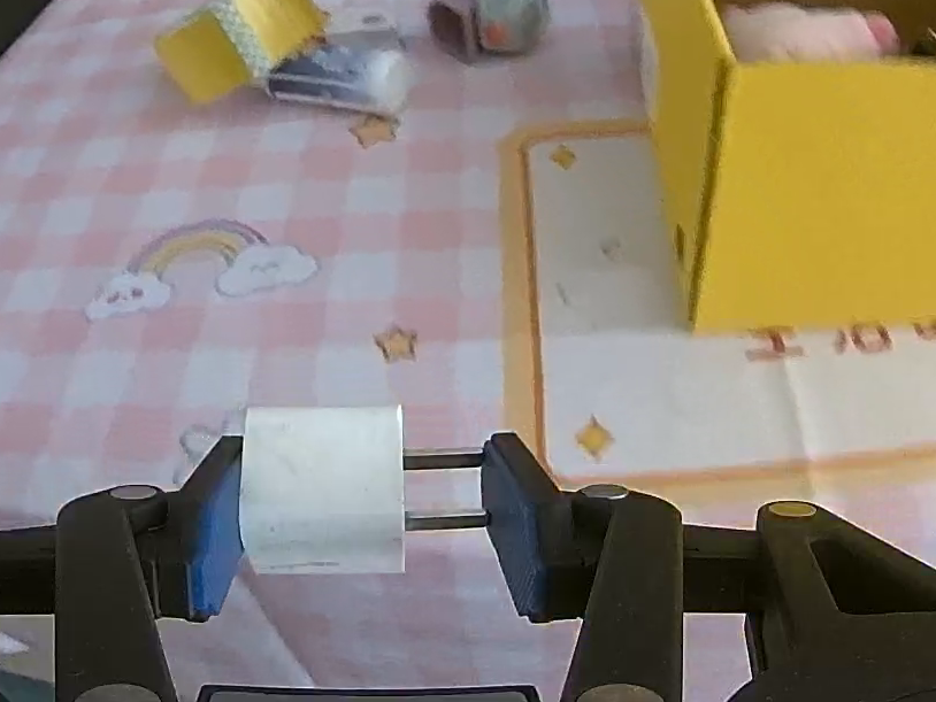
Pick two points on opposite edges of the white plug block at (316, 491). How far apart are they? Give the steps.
Real size ≈ 2.7 cm
Edges: (315, 408), (318, 575)
Size in the image = √((318 − 315)² + (575 − 408)²) = 167 px
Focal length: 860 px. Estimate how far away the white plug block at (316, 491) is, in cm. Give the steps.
Distance from the camera = focal length × real size ÷ size in the image = 860 × 2.7 ÷ 167 = 13.9 cm
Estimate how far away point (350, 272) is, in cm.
35.6
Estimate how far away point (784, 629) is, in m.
0.07
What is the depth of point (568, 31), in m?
0.47
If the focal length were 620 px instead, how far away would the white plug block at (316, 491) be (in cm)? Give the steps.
Distance from the camera = focal length × real size ÷ size in the image = 620 × 2.7 ÷ 167 = 10.0 cm
